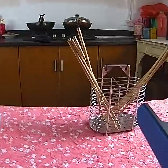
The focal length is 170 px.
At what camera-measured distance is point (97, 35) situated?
2064 mm

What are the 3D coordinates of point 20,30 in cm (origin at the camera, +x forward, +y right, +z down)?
(186.0, -78.1, -64.1)

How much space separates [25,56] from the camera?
144.6 cm

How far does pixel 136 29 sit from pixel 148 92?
39.55 inches

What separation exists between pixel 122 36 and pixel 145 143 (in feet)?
6.136

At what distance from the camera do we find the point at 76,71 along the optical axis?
5.200 feet

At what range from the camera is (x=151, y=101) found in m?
0.613

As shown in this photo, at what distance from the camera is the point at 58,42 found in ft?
4.787

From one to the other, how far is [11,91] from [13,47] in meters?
0.438

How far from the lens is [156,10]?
187.1 cm

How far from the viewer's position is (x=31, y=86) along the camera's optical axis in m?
1.556

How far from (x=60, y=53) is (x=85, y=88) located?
16.73 inches

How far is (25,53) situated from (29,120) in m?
1.111

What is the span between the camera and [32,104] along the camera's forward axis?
1.625 meters

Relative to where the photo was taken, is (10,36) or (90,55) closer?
(90,55)

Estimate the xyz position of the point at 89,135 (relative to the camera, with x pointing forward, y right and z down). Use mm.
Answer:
(421, 17, 134)

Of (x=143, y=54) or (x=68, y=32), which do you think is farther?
(x=68, y=32)

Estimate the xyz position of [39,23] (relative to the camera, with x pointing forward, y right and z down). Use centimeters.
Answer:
(150.9, -43.2, -58.9)

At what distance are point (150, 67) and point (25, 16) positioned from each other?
5.122 feet

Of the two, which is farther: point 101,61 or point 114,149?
point 101,61

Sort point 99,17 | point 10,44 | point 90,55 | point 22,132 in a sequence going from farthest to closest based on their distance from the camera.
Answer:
point 99,17 > point 90,55 > point 10,44 > point 22,132

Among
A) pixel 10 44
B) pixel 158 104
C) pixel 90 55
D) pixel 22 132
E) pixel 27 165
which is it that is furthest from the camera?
pixel 90 55

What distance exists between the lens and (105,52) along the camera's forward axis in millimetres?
1573
